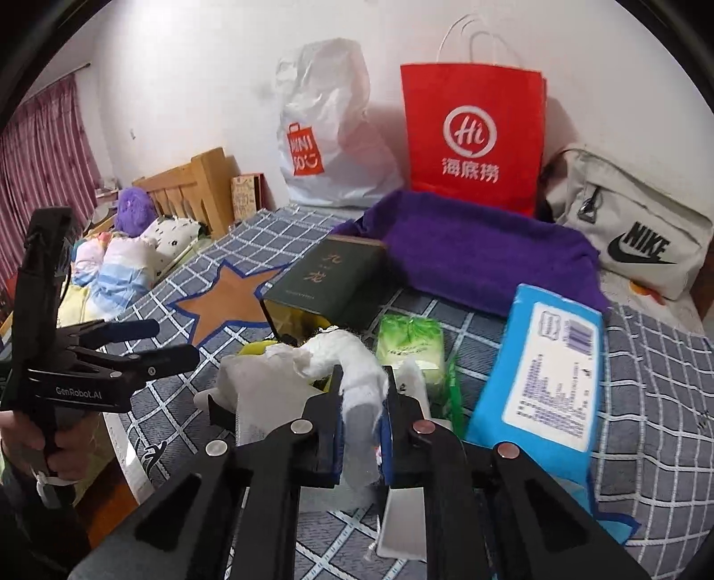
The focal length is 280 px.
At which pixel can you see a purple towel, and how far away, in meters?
(482, 250), 0.357 meters

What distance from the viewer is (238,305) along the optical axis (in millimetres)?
320

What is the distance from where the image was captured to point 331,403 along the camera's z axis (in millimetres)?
89

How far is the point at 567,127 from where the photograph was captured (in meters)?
0.314

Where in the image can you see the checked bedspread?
(652, 366)

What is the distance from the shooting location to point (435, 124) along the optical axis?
363 millimetres

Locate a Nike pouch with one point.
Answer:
(634, 232)

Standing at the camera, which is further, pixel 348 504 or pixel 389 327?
pixel 389 327

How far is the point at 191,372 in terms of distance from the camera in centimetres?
24.9

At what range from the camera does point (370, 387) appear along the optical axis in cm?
9.6

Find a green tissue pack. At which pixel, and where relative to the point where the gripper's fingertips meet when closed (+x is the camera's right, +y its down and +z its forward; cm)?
(411,348), offset (4.0, 0.1, 9.9)

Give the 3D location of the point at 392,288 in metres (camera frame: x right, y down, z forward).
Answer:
(0.035, -0.017, 0.313)

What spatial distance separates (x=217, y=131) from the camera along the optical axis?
76.8cm

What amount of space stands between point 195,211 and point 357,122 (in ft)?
3.314

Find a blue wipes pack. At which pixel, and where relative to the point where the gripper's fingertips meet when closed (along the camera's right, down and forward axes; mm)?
[549, 370], offset (125, 9, 21)

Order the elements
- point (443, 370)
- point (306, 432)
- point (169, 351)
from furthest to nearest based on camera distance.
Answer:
point (443, 370), point (169, 351), point (306, 432)

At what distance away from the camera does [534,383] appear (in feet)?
0.480

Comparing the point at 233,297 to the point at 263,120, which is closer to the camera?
the point at 233,297

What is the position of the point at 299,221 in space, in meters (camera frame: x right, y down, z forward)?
(-0.117, -0.151, 0.481)

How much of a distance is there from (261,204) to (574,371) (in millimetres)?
936

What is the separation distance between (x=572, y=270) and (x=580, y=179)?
6.23 inches

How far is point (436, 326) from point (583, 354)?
0.134 m

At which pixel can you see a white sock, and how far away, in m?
(353, 361), 0.110 m
